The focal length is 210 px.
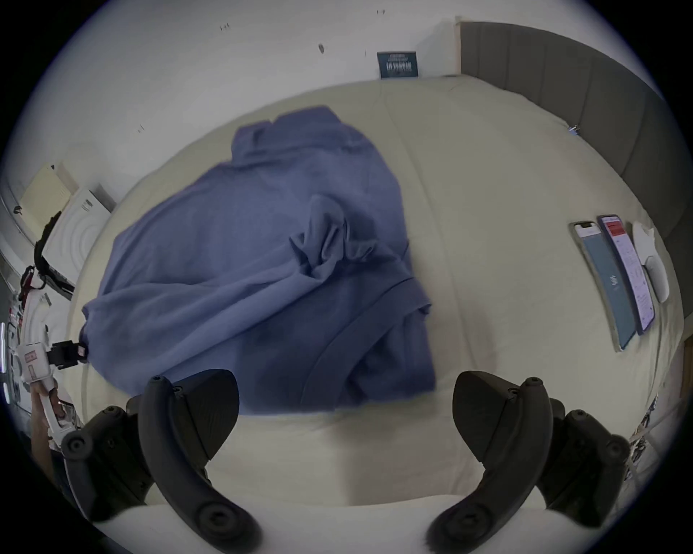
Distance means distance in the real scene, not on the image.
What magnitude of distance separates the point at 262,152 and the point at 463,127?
1.052ft

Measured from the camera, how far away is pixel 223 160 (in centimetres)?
29.7

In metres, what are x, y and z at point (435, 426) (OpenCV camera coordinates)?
(0.049, 0.082, 0.086)

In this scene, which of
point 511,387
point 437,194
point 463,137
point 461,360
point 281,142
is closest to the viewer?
point 511,387

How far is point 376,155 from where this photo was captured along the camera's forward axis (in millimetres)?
223

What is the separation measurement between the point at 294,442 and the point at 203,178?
1.295 ft

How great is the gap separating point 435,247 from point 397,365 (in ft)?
0.282

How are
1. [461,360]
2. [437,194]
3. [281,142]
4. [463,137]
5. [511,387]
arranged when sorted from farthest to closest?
[281,142], [463,137], [437,194], [461,360], [511,387]

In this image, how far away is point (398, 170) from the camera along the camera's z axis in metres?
0.185

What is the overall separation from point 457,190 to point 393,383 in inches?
6.63

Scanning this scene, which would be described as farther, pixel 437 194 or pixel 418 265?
pixel 437 194

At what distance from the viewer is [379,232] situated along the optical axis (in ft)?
0.524

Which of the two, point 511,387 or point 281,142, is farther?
point 281,142

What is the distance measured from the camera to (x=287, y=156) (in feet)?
0.891

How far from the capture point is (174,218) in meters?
0.286

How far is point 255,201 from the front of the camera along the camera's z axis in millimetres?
255

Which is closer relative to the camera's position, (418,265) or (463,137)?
(418,265)

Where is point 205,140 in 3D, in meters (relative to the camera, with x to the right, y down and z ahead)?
(-0.511, -0.496, 0.512)

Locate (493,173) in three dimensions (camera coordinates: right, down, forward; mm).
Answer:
(158, -112, 165)

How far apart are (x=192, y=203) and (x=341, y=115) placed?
1.021 ft

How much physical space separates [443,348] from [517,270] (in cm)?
8.5

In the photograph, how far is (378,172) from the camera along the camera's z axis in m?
0.209

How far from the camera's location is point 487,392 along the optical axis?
6.8 cm
